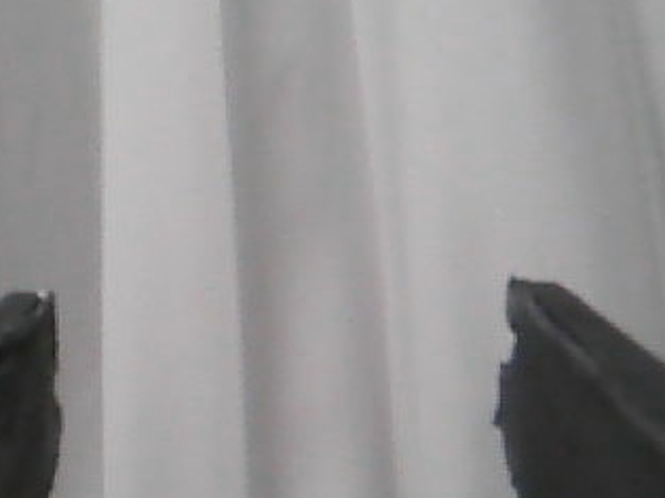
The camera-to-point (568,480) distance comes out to 10.1 cm.
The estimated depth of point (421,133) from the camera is 65.5 cm.
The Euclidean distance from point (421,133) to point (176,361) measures 20.7 cm.
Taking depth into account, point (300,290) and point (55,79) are 20.5 cm apart.
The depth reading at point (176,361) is 64.7 cm.
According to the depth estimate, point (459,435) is 66.9 cm from the camera.
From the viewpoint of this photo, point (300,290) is 66.5 cm away.
